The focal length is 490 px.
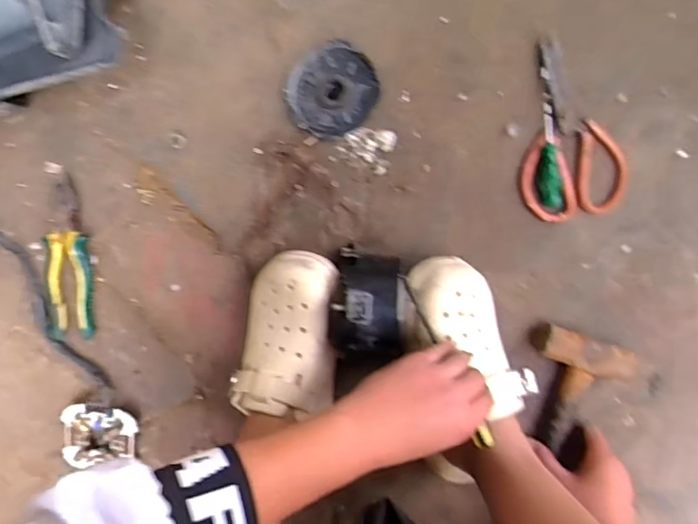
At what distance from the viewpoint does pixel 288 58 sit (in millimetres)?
543

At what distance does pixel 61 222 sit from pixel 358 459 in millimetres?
435

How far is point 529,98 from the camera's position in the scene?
1.781 ft

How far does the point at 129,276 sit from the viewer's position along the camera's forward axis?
580 millimetres

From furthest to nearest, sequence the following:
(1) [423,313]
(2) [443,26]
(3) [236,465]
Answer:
(2) [443,26]
(1) [423,313]
(3) [236,465]

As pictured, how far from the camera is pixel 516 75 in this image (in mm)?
542

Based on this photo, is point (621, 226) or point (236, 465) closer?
point (236, 465)

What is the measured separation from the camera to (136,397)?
0.586 meters

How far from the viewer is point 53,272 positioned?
22.00 inches

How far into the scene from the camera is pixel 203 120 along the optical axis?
0.554m

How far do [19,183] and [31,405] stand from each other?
0.272 metres

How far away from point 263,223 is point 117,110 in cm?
21.6

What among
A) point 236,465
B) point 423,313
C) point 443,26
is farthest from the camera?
point 443,26

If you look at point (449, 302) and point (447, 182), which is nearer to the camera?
point (449, 302)

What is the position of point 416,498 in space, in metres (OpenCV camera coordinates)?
(0.082, 0.288, 0.613)

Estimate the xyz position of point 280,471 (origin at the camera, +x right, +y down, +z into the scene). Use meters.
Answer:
(-0.048, 0.144, 0.342)

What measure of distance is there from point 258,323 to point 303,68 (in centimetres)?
28.7

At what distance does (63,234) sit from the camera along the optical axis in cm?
55.1

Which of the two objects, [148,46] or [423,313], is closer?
[423,313]

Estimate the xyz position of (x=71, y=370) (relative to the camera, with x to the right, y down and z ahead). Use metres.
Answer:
(-0.337, 0.132, 0.586)

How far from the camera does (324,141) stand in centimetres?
55.6

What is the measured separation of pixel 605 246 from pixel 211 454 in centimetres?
46.9

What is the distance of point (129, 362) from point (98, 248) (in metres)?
0.142
